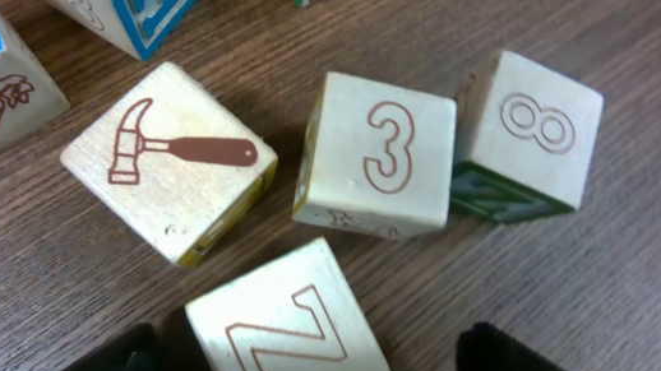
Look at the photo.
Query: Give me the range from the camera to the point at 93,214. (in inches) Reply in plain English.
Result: Measured from the camera, the point at 93,214 is 4 in away.
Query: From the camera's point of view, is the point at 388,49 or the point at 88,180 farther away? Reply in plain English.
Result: Seen from the camera, of the point at 88,180 and the point at 388,49 the further one is the point at 388,49.
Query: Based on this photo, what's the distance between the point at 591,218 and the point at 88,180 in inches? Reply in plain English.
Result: The 3D distance between the point at 591,218 and the point at 88,180 comes to 5 in.
